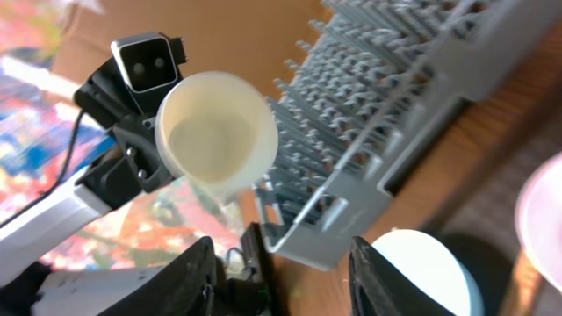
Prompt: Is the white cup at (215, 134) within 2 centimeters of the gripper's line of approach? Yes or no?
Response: no

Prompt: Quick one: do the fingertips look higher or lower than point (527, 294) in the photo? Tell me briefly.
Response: In the photo, the fingertips appear higher than point (527, 294).

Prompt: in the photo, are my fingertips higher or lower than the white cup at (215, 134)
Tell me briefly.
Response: The fingertips are lower in the photo.

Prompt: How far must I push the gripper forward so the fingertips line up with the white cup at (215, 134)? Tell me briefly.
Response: Approx. 10.4 centimeters.

